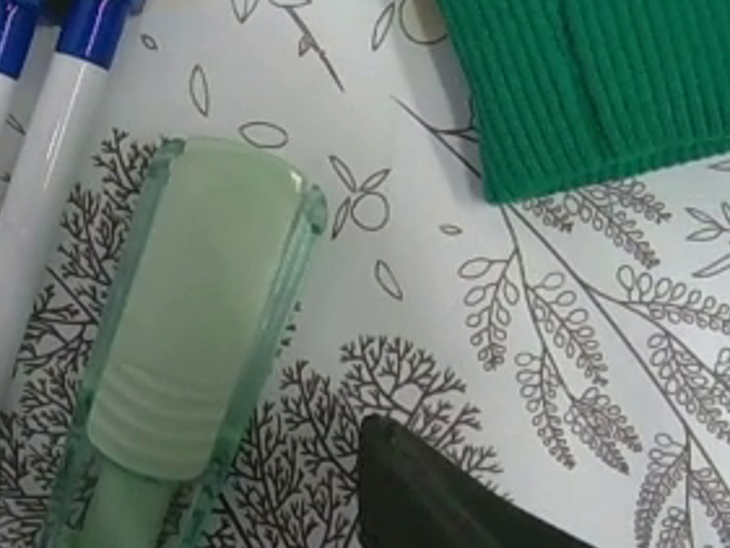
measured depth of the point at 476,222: 15.8 cm.
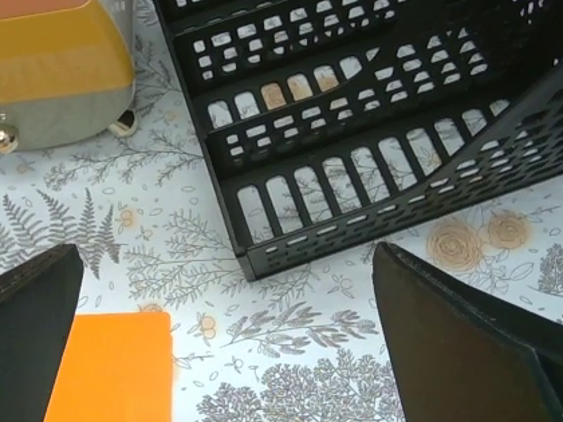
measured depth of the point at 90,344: 38.4 cm.
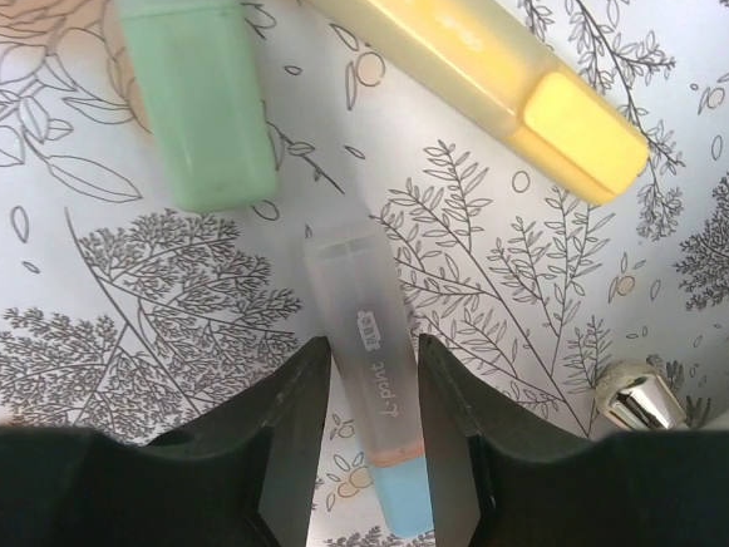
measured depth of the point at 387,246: 13.6 cm.
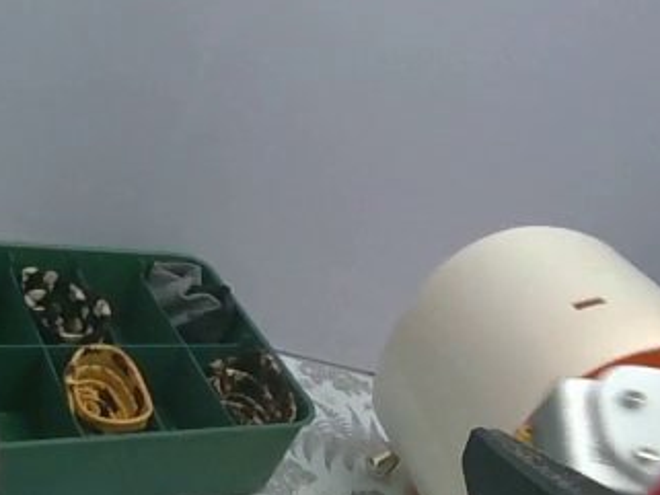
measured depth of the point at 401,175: 78.5 cm.
